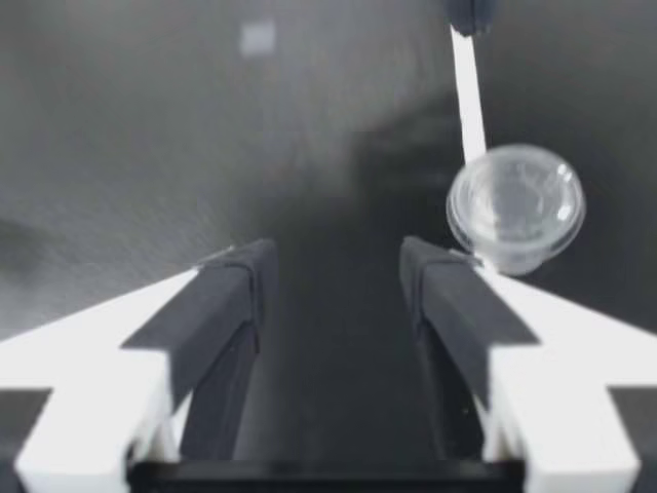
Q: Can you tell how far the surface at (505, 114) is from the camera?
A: 28.2 centimetres
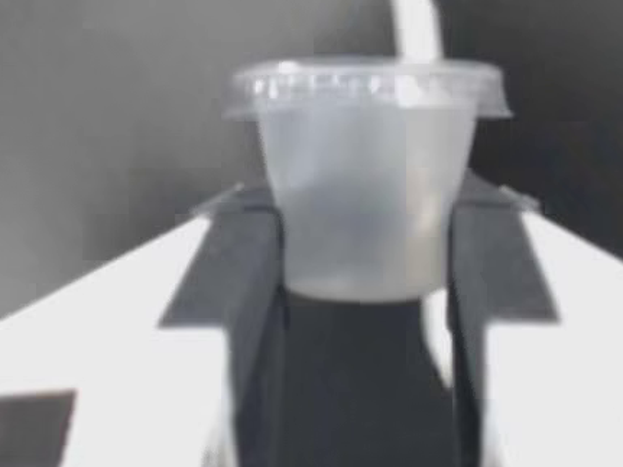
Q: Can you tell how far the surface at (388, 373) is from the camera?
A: 22.9 centimetres
